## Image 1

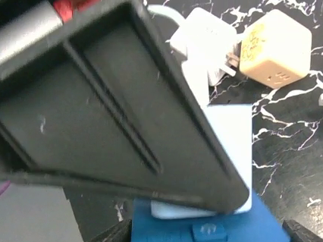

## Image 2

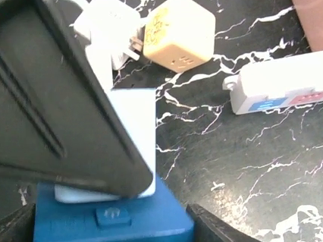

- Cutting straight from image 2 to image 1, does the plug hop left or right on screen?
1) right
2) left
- 1)
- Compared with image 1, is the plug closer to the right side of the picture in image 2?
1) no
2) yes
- 1)
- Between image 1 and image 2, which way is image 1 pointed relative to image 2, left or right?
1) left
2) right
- 1)
